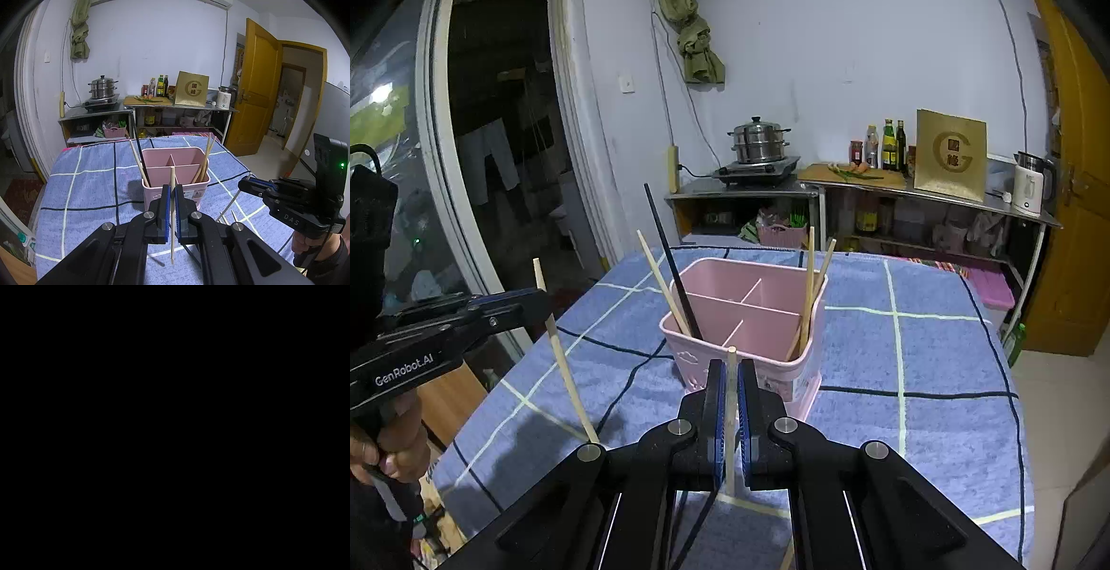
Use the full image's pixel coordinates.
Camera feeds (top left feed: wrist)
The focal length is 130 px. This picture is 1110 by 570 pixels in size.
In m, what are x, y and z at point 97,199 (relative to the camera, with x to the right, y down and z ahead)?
(-0.213, 0.130, 0.319)

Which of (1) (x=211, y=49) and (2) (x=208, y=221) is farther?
(1) (x=211, y=49)

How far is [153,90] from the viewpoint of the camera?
141.5 centimetres

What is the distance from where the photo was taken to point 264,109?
1.53 metres

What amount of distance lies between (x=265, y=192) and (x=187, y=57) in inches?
65.29

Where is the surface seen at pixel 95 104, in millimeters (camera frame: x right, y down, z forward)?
(-676, -431, 973)

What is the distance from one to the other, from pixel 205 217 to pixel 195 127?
161.1cm

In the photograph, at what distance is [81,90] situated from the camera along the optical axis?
1184mm

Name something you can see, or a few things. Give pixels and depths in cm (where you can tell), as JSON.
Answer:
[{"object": "pink divided caddy", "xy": [175, 157], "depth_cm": 33.8}, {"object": "wooden chopstick", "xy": [173, 175]}, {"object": "steamer pot", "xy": [103, 88], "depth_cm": 101.0}, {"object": "kettle", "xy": [224, 100], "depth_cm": 123.2}, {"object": "yellow door", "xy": [251, 98], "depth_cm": 136.9}]

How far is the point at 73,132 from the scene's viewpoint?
108.7 centimetres

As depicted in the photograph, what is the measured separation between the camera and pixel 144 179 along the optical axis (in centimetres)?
27.1

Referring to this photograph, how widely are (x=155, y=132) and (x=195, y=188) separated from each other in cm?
144.1

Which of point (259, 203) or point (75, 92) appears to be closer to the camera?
point (259, 203)

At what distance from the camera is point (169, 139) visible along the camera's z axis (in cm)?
62.0

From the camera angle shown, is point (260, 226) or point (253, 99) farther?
point (253, 99)

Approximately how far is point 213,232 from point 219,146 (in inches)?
23.99

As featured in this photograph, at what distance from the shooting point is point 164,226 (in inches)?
2.90

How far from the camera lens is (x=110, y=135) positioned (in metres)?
1.14
